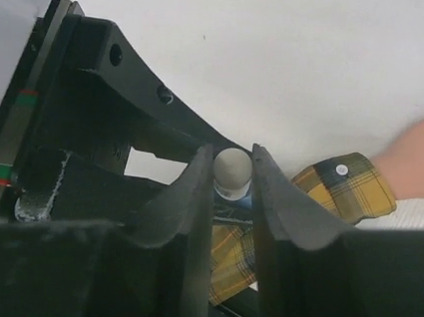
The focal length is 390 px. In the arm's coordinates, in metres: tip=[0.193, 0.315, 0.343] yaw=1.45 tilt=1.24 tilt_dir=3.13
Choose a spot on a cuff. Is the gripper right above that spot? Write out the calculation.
Cuff: at (347, 184)
Spot straight below the gripper: (232, 155)
Error right in the image ~ 0.035 m
Error up in the image ~ 0.025 m (measured parallel to the ground, though from here the point appears below the landing spot)
Image right, in the arm's axes = (cos(yaw), sin(yaw)) = (cos(1.45), sin(1.45)) = (0.121, 0.993)
Image up, in the arm's axes = (-sin(yaw), cos(yaw)) = (-0.993, 0.121)
Move = error right * image right + error up * image up = 0.035 * (0.121, 0.993) + 0.025 * (-0.993, 0.121) = (-0.021, 0.038) m
Goal = tip + move = (0.193, 0.315) + (-0.021, 0.038) = (0.172, 0.353) m
Distance to move = sqrt((-0.021)**2 + 0.038**2) = 0.043 m
Lined up (within 0.02 m)? 0.043 >= 0.02, so no
